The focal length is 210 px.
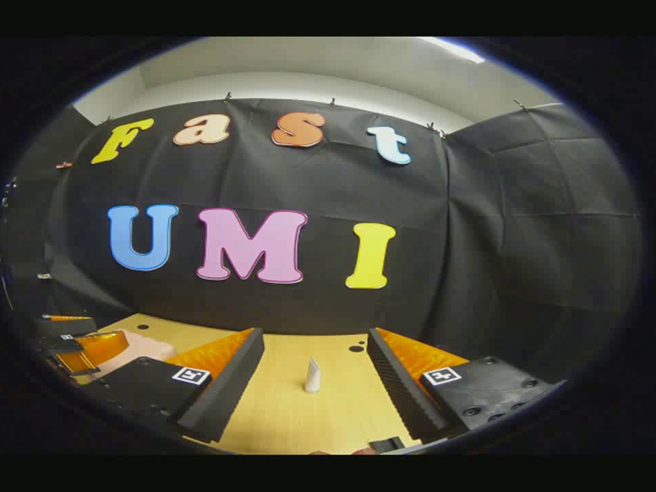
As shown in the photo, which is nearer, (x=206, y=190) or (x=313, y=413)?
(x=313, y=413)

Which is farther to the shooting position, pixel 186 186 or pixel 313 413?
pixel 186 186

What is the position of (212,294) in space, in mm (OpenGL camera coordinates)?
(-410, -189, -636)

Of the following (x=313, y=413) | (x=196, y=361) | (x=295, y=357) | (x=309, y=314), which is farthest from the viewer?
(x=309, y=314)

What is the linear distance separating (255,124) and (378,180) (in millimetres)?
526

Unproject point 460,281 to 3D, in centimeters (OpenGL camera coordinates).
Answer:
(58.5, -15.7, -74.5)

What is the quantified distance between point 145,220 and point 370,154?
0.905 metres

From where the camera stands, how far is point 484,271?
653 mm

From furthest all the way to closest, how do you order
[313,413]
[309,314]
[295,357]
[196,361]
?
[309,314], [295,357], [313,413], [196,361]

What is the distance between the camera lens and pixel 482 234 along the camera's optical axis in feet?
2.194

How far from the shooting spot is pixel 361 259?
733mm

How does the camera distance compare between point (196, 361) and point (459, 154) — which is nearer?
point (196, 361)

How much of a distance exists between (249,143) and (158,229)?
486 mm

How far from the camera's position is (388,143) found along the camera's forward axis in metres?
0.709

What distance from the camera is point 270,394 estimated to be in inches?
14.15

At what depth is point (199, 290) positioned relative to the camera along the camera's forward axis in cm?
62.5

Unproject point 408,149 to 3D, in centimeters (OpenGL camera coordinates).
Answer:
(34.8, 47.6, -73.3)

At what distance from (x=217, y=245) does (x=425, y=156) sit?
93.8 centimetres

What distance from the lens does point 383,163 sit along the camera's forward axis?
0.712 meters

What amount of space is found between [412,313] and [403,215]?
0.486 metres

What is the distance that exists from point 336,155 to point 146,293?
0.973 metres

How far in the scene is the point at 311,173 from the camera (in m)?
0.662

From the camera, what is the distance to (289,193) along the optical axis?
65.2 centimetres
